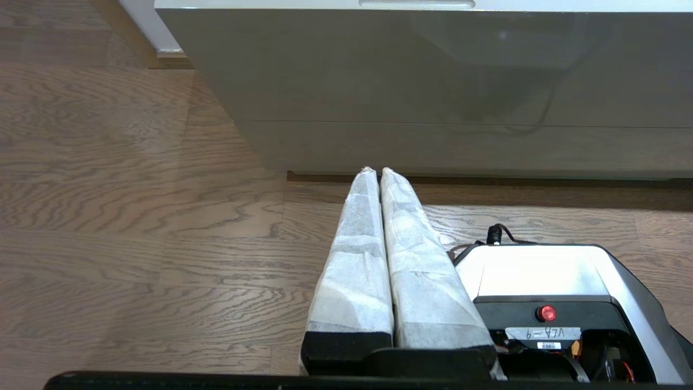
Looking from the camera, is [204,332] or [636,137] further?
[204,332]

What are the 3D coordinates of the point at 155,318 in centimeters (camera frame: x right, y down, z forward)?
(-50.5, 30.9, 91.5)

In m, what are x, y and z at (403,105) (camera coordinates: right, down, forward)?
(0.090, -0.154, 0.562)

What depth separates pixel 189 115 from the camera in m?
1.06

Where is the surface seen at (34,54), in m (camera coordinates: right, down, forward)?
(-1.053, -0.495, 1.168)

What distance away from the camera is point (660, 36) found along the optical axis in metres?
0.40

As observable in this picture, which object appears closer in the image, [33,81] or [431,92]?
[431,92]

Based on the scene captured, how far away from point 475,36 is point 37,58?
1.44 meters

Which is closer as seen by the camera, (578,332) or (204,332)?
(578,332)

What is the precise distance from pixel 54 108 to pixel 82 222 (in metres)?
0.41

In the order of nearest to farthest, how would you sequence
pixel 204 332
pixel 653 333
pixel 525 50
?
pixel 525 50 → pixel 653 333 → pixel 204 332

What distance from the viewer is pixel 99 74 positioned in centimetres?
112.8

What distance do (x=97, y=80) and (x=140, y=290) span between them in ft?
2.31

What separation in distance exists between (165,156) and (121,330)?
1.613 feet

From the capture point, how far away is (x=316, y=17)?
1.306 feet

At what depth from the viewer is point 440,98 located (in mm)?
538

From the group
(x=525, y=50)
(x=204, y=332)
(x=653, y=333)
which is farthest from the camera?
(x=204, y=332)

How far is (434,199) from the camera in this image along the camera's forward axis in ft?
3.04

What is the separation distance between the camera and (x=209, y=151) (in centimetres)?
102.5

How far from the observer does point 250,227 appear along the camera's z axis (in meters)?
0.95

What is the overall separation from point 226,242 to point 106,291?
35.7cm

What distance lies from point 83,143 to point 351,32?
1.05 m

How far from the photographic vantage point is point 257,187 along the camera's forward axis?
3.220ft
